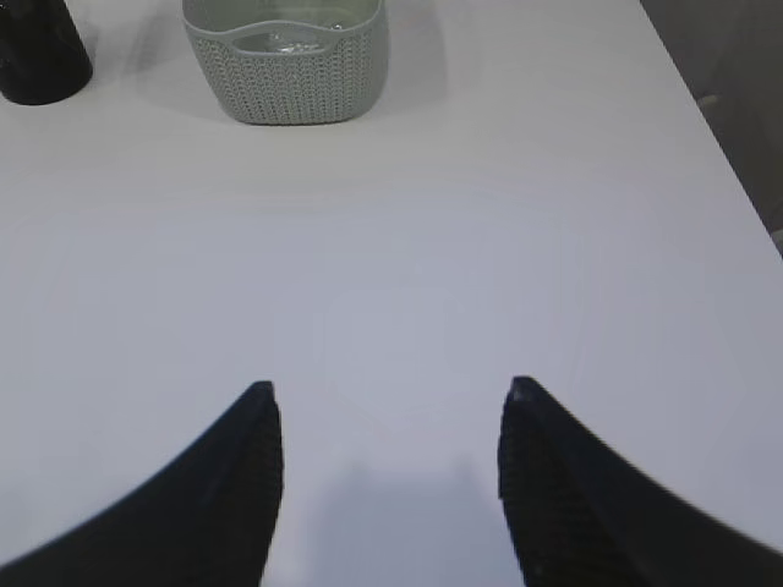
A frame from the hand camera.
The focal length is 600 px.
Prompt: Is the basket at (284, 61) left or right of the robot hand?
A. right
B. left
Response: B. left

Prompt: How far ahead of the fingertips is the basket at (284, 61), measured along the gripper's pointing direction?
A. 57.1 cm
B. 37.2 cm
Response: B. 37.2 cm

